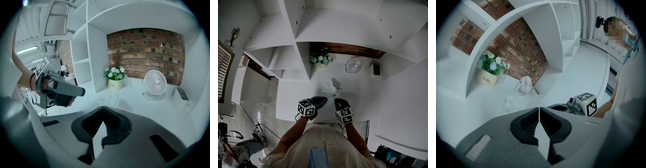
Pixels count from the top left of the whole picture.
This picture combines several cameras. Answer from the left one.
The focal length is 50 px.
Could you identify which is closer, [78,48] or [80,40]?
[80,40]

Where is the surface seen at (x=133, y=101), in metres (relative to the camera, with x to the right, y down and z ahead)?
(0.176, 0.115, 0.269)

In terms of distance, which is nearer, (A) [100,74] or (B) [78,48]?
(A) [100,74]

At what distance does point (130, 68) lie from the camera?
1.457ft

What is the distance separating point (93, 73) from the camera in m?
0.330

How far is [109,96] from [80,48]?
57.4 centimetres

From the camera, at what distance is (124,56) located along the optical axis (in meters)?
0.433

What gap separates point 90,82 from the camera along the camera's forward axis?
57.2 centimetres

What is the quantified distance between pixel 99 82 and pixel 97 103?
0.549 feet

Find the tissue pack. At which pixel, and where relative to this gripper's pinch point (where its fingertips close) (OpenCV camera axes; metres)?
(110,98), offset (0.047, 0.052, 0.209)

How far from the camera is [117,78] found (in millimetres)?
375

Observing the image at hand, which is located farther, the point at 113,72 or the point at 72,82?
the point at 72,82

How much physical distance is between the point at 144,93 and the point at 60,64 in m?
2.813

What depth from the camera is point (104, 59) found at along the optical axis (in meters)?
0.403

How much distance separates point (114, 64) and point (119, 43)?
0.717 ft

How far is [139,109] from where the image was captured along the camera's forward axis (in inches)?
8.27

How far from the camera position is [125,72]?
19.21 inches

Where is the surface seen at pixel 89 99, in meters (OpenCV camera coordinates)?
(-0.100, 0.117, 0.323)
